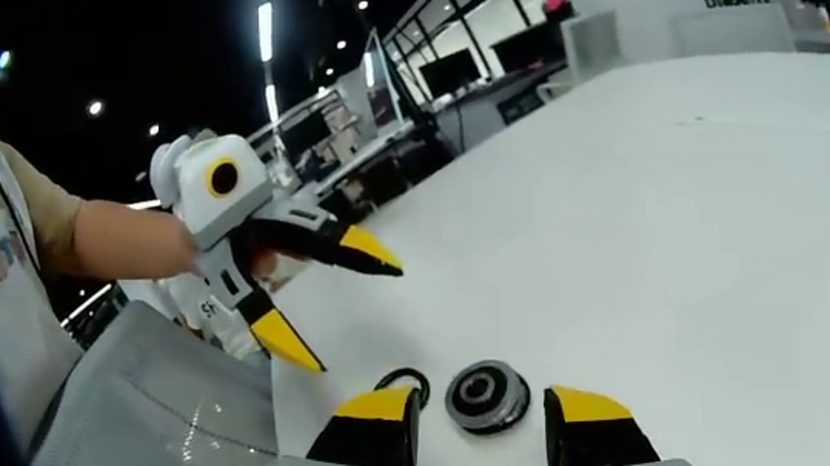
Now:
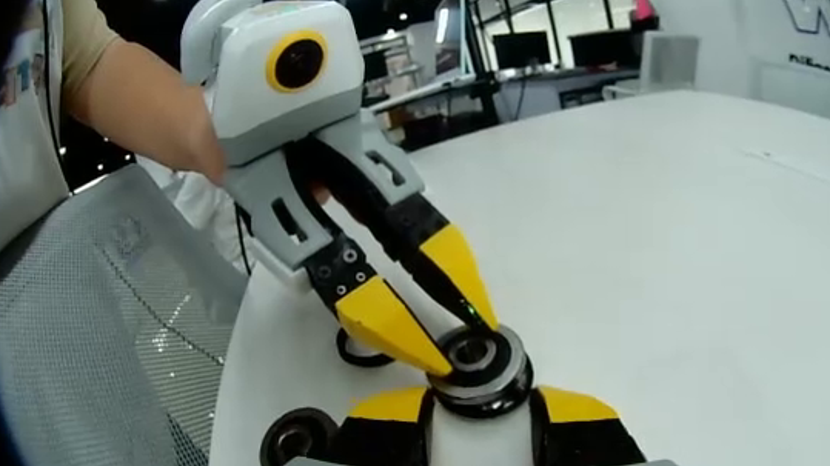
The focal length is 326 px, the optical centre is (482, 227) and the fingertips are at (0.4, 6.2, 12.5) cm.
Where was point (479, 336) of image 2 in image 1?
[477, 371]
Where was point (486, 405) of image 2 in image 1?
[495, 424]
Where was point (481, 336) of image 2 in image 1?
[479, 371]
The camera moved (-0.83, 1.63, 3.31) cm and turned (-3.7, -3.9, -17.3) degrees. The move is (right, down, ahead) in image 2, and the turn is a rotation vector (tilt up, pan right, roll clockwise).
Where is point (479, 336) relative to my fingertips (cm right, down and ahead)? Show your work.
In image 1: (477, 371)
Lens distortion: too large to triangulate
Estimated depth: about 13.2 cm
Right of the camera: about -0.1 cm
Down from the camera: about 4.6 cm
Offset = (right, down, depth) - fingertips = (-0.1, 4.6, 13.2) - (0.4, 6.2, 12.5) = (-0.5, -1.6, 0.7) cm
Between the fingers? maybe
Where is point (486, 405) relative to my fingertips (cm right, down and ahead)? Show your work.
In image 1: (495, 424)
Lens distortion: too large to triangulate
Estimated depth: about 11.3 cm
Right of the camera: about 0.2 cm
Down from the camera: about 6.9 cm
Offset = (right, down, depth) - fingertips = (0.2, 6.9, 11.3) - (0.4, 6.2, 12.5) = (-0.2, 0.7, -1.2) cm
Between the fingers? yes
